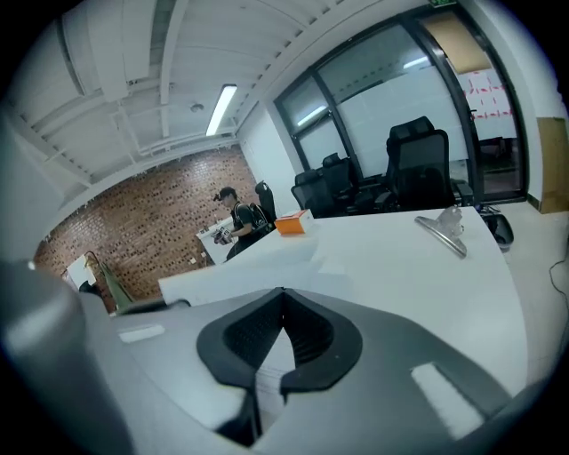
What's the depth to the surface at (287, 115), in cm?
213.9 cm
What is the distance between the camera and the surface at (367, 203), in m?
1.375 m
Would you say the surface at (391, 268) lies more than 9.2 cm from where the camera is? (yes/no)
yes
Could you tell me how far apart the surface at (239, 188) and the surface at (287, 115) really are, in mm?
1848 mm
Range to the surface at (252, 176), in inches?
125.8 in
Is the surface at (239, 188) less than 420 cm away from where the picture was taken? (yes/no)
yes
